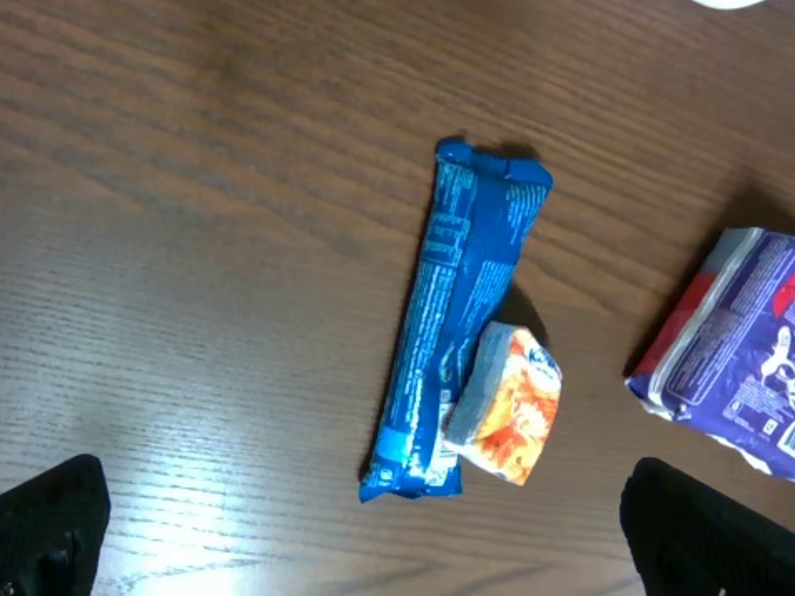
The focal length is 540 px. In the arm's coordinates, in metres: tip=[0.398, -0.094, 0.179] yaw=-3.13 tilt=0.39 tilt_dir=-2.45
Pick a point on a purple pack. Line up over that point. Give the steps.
Purple pack: at (775, 336)
Spot straight below the gripper: (243, 288)
Gap right in the picture ≈ 0.289 m
Gap up in the picture ≈ -0.030 m
Picture right, in the arm's axes = (cos(yaw), sin(yaw)) = (cos(-3.13), sin(-3.13)) = (-1.000, -0.012)
Picture up, in the arm's axes = (-sin(yaw), cos(yaw)) = (0.012, -1.000)
Move = gap right · picture right + gap up · picture up = 0.289 · (-1.000, -0.012) + (-0.030) · (0.012, -1.000) = (-0.289, 0.027) m
New position = tip + move = (0.398, -0.094) + (-0.289, 0.027) = (0.109, -0.067) m
Length of the move = √((-0.289)² + 0.027²) = 0.290 m
Lined up already (within 0.02 m)? 0.290 ≥ 0.02, so no
